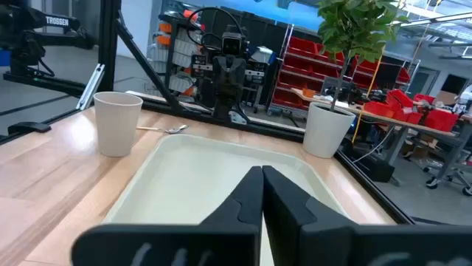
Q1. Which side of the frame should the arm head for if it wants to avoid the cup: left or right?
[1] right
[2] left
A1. 1

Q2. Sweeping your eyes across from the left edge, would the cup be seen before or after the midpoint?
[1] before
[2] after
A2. 1

